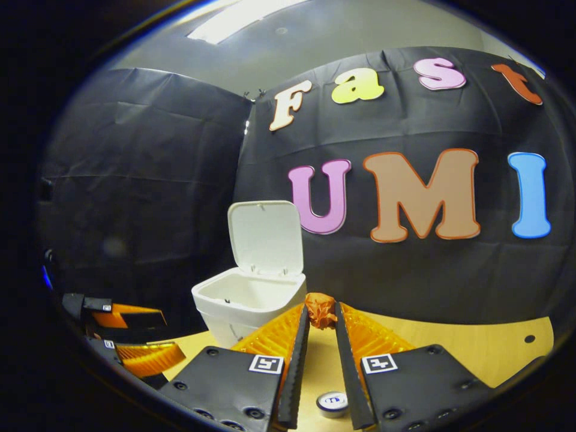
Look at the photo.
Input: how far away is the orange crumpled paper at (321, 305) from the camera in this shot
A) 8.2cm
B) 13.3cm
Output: B) 13.3cm
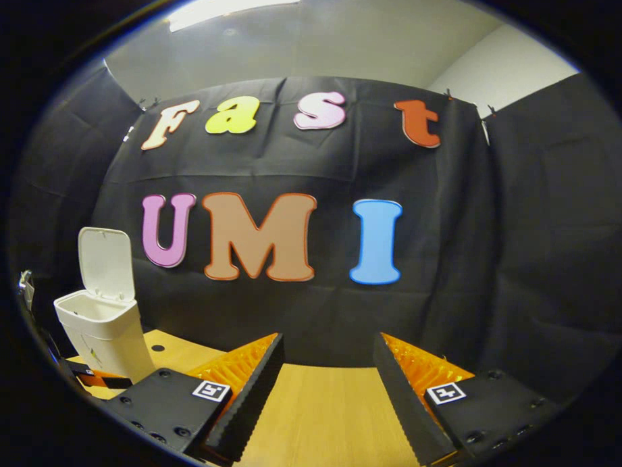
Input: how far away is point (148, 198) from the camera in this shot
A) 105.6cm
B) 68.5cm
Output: B) 68.5cm
